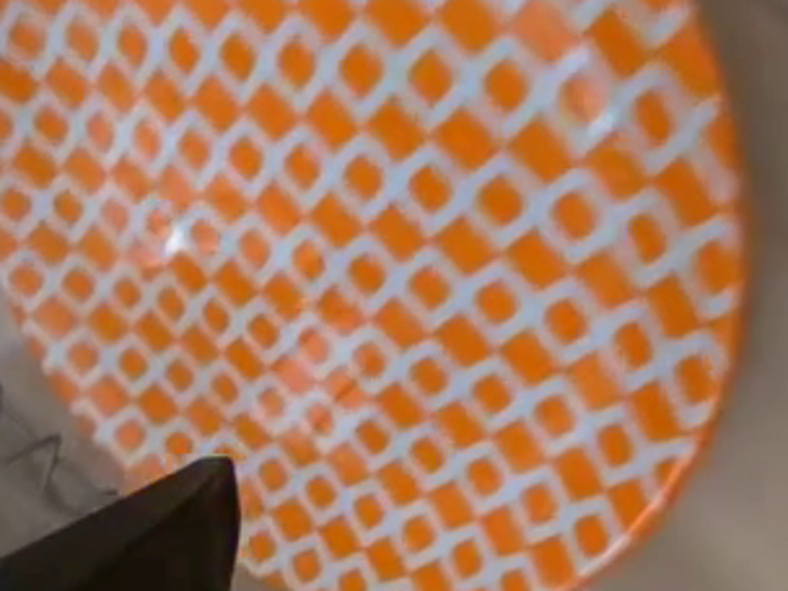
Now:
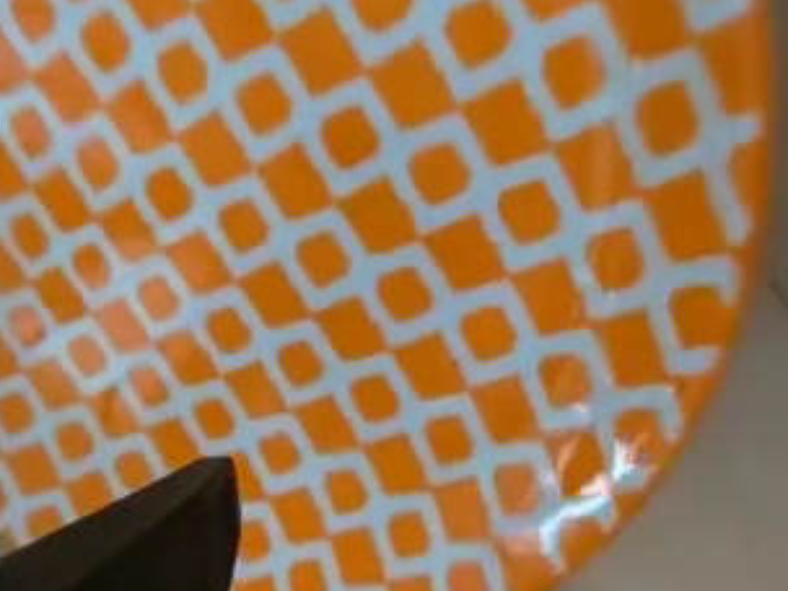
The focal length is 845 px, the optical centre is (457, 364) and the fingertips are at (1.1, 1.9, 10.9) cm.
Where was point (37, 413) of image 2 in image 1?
[243, 455]
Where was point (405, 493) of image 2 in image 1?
[530, 468]
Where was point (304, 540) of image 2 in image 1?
[459, 525]
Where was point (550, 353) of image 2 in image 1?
[618, 322]
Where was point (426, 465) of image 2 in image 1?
[541, 441]
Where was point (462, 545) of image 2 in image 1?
[582, 502]
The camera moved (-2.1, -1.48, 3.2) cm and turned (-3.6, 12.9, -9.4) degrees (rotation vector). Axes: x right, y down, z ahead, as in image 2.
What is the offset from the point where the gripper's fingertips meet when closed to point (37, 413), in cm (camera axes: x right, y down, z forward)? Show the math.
Match in image 1: (243, 455)
Lens distortion: small
Corrected for the turn = (243, 455) rotated by (3.6, -12.9, 9.4) degrees = (17, 352)
Shift in y = 352 - 413 = -61 px
Pixels from centre = 352 - 364 = -12 px
Depth = (focal length * move down - pixels from centre * move ahead) / shift = (845 * (-1.48) - (-12) * 3.2) / (-61) = (-1250.6 - (-38.4)) / (-61) = -1212.2 / (-61) = 19.9 cm
Right of the camera = (x - centre x) * depth / focal length = (37 - 457) * 19.9 / 845 = -9.9 cm
Down from the camera = (y - centre y) * depth / focal length = (413 - 364) * 19.9 / 845 = 1.2 cm
From the fingertips = (right, down, depth) - fingertips = (-9.9, 1.2, 19.9) - (1.1, 1.9, 10.9) = (-11.0, -0.7, 9.0) cm
If I closed now, would that point be between the fingertips? no
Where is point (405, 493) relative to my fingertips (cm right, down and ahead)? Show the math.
Match in image 1: (530, 468)
Lens distortion: small
Corrected for the turn = (530, 468) rotated by (3.6, -12.9, 9.4) degrees = (326, 410)
Shift in y = 410 - 493 = -83 px
Pixels from centre = 410 - 364 = 46 px
Depth = (focal length * move down - pixels from centre * move ahead) / shift = (845 * (-1.48) - 46 * 3.2) / (-83) = (-1250.6 - 147.2) / (-83) = -1397.8 / (-83) = 16.8 cm
Right of the camera = (x - centre x) * depth / focal length = (405 - 457) * 16.8 / 845 = -1.0 cm
Down from the camera = (y - centre y) * depth / focal length = (493 - 364) * 16.8 / 845 = 2.6 cm
From the fingertips = (right, down, depth) - fingertips = (-1.0, 2.6, 16.8) - (1.1, 1.9, 10.9) = (-2.1, 0.7, 5.9) cm
If I closed now, would that point be between the fingertips? no
